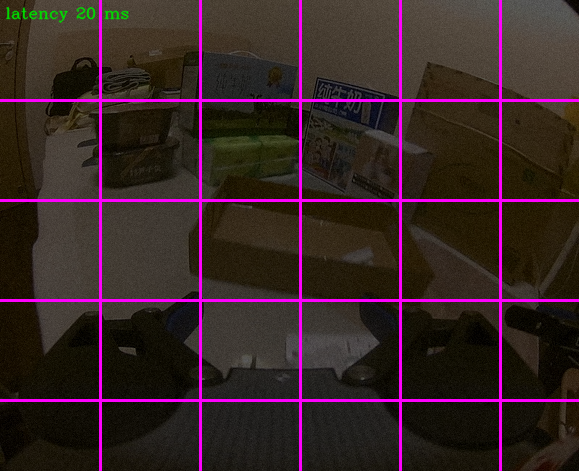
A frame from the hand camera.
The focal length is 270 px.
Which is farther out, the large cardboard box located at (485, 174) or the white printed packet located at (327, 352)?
the large cardboard box
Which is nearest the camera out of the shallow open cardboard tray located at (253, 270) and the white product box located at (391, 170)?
the shallow open cardboard tray
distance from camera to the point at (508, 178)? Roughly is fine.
41 centimetres
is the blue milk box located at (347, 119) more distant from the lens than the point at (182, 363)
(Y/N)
Y
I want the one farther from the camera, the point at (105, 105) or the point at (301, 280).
the point at (105, 105)
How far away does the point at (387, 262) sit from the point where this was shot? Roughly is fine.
46 centimetres
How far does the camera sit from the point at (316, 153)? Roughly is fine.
73 centimetres
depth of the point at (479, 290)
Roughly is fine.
43 centimetres
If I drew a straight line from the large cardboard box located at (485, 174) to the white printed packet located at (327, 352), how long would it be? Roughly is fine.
50 centimetres
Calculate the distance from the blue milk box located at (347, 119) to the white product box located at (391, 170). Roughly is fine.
21 centimetres
